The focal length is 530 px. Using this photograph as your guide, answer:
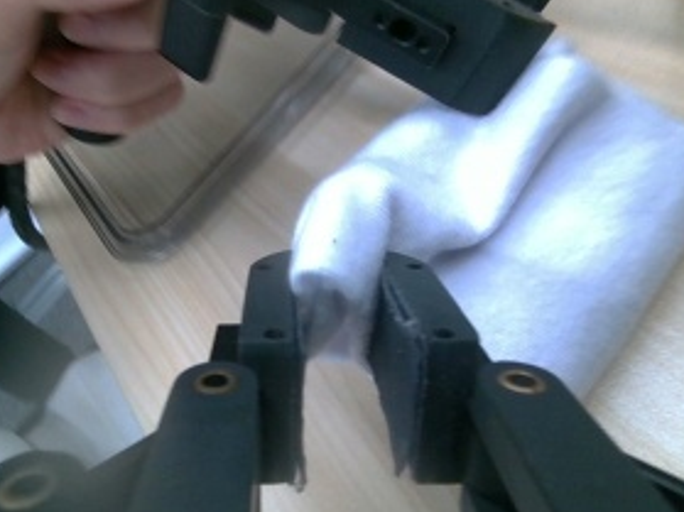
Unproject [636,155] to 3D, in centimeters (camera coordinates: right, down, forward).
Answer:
(6.0, -2.0, 11.5)

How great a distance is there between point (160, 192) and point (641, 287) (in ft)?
0.605

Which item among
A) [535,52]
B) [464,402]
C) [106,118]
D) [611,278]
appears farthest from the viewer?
[106,118]

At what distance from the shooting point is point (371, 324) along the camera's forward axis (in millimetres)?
94

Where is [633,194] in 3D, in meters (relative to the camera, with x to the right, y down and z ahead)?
(0.065, -0.014, 0.127)

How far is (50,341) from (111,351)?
0.985 feet

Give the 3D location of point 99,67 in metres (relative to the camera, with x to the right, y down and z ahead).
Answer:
(-0.070, -0.054, 0.147)

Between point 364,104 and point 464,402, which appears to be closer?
point 464,402

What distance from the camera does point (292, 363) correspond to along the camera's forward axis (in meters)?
0.071

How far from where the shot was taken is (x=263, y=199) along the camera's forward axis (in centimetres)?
20.5

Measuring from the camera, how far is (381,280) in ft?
0.303

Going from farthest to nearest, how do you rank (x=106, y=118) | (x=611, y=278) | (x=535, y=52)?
(x=106, y=118), (x=611, y=278), (x=535, y=52)

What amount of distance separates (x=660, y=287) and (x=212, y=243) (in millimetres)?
146

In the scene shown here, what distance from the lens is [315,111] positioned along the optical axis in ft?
0.705

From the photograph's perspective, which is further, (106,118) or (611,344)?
(106,118)

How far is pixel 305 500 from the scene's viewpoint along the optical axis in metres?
0.149

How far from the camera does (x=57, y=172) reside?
0.270 meters

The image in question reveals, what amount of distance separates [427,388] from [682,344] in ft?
0.293

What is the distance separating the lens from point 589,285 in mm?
114

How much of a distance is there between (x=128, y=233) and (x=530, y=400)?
0.193m

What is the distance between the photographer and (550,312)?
0.103 meters

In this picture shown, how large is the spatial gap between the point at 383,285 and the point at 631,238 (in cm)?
6.8

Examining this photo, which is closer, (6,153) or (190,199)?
(6,153)
